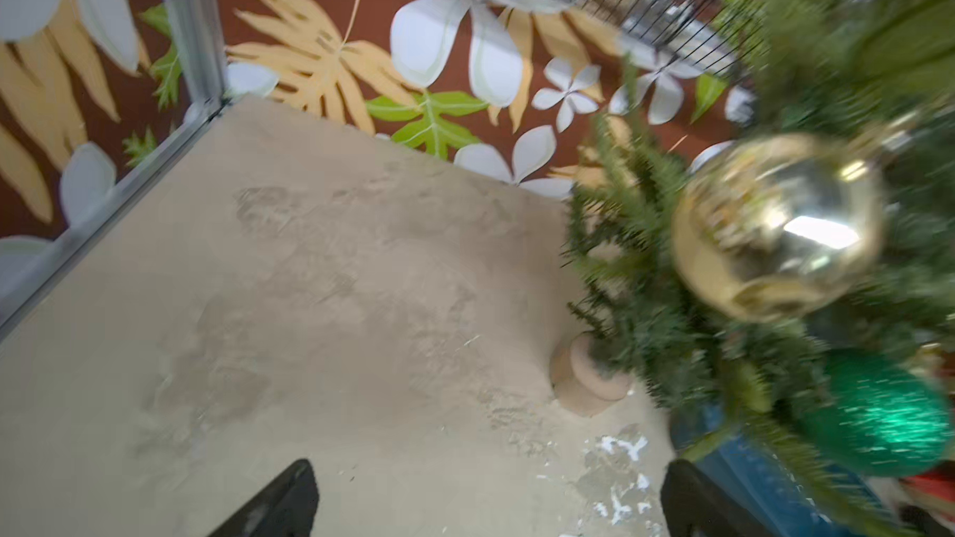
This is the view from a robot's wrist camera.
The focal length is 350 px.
Seen from the wrist camera, the glittery green ball @ column 881, row 431 is offset from the fingertips by 175mm to the right.
The forward offset of the glittery green ball @ column 881, row 431 from the gripper's fingertips along the approach axis is 50mm.
